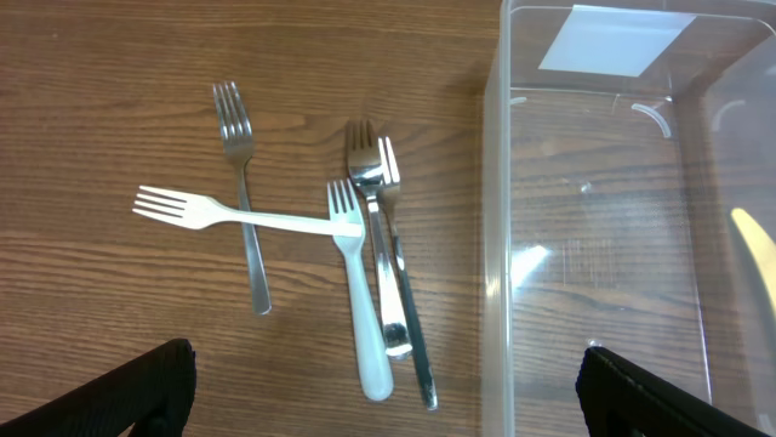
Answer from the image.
[request] which is further from the gripper's fingertips, the white plastic fork at pixel <192, 211> or the container at pixel <628, 125>? give the object's name.
[reply] the container
[request] For the white plastic fork at pixel <192, 211>, the stationary target, which direction must the metal fork at pixel <365, 168> be moved horizontally in the image?
[reply] left
